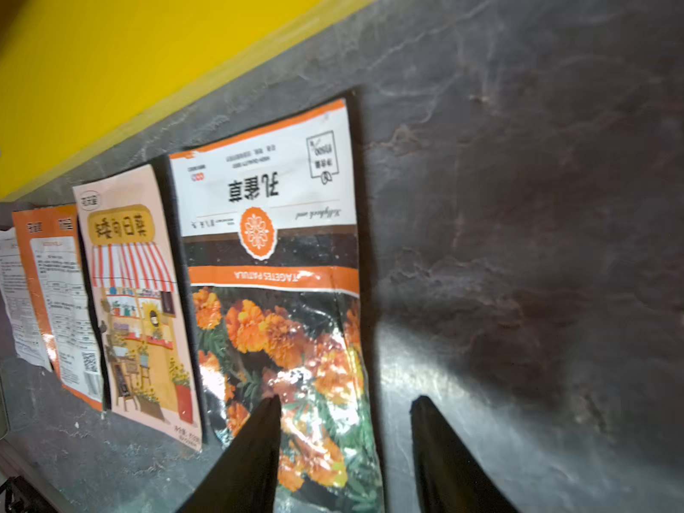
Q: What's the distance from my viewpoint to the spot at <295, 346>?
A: Roughly 14.1 centimetres.
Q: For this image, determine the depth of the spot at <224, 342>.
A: Estimated at 16.6 centimetres.
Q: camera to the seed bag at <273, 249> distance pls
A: 13.7 centimetres, roughly.
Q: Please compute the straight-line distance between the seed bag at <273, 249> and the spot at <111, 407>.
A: It's about 23.8 centimetres.
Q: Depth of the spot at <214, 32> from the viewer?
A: That's 12.7 centimetres.
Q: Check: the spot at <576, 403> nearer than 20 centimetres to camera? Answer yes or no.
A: yes
